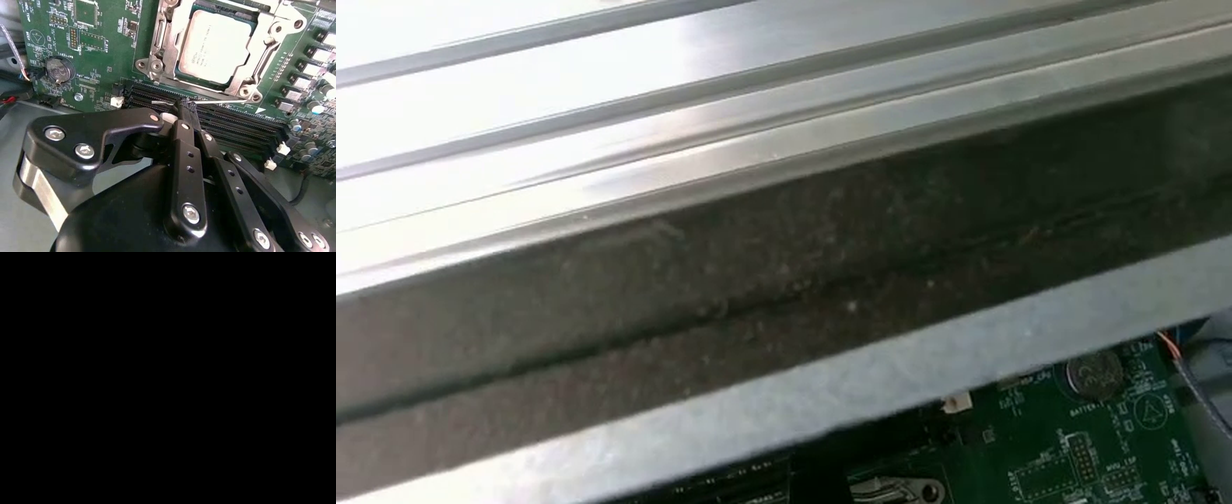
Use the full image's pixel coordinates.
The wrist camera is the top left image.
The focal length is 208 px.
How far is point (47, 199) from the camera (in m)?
0.069
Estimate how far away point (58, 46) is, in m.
0.163
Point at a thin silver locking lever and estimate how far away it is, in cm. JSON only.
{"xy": [226, 100], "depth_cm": 16.8}
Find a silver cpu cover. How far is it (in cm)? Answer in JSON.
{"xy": [169, 50], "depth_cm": 14.5}
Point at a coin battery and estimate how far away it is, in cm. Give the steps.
Location: (56, 69)
Endpoints: (54, 56), (65, 82)
Size in pixels = √((65 - 54)² + (82 - 56)²) = 28 px
True size ≈ 2.2 cm
Depth = focal length · true size / size in pixels = 208 · 2.2 / 28 = 16.3 cm
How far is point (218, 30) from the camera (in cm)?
13.2
